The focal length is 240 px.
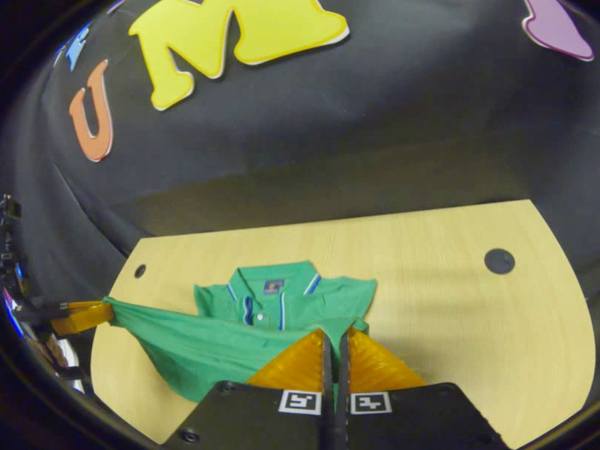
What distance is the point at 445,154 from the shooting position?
27.7 cm

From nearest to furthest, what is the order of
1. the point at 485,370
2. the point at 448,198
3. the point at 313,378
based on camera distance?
the point at 313,378 → the point at 485,370 → the point at 448,198

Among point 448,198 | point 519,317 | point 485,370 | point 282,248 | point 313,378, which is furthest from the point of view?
point 282,248

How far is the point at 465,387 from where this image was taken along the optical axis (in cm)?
16.7

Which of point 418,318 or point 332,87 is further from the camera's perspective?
point 418,318

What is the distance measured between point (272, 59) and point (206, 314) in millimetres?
452

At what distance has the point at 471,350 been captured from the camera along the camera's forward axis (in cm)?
20.3

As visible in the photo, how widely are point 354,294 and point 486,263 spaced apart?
21.9cm

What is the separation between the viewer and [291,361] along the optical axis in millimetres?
96

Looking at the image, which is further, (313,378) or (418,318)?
(418,318)

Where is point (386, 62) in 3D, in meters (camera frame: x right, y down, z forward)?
(0.085, -0.205, 0.190)

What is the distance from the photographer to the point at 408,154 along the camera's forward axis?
0.29 metres

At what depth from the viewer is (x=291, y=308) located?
0.34m

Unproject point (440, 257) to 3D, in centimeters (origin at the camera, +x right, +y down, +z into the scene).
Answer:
(22.3, 6.0, 32.9)

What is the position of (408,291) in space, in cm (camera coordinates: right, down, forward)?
(15.6, 11.2, 30.9)

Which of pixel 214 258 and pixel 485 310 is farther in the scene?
pixel 214 258

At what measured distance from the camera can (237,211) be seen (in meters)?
0.48

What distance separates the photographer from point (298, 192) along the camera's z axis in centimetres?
40.3

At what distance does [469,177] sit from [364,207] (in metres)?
0.20

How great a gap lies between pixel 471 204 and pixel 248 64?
18.07 inches

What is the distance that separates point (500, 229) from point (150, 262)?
0.85 metres

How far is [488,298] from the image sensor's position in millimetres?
243

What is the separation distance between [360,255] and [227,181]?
273 millimetres
